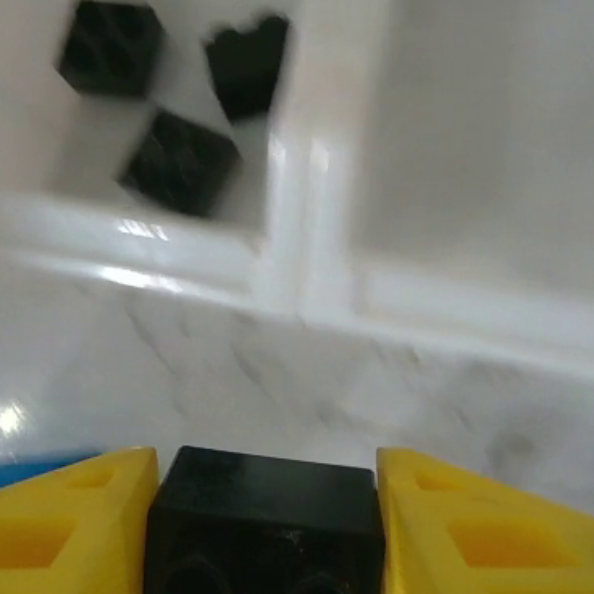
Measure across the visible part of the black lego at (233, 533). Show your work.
Real span ≈ 2.9 cm
Edges: (146, 533), (383, 533)
Span in pixels = 383 − 146 = 237 px
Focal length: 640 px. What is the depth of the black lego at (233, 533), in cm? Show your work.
Distance = focal length × real span ÷ span in pixels = 640 × 2.9 ÷ 237 = 7.8 cm
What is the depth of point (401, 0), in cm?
24.4
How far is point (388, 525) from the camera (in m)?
0.08
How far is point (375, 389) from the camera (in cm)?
21.3
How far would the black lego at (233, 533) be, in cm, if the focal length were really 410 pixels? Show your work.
Distance = focal length × real span ÷ span in pixels = 410 × 2.9 ÷ 237 = 5.0 cm
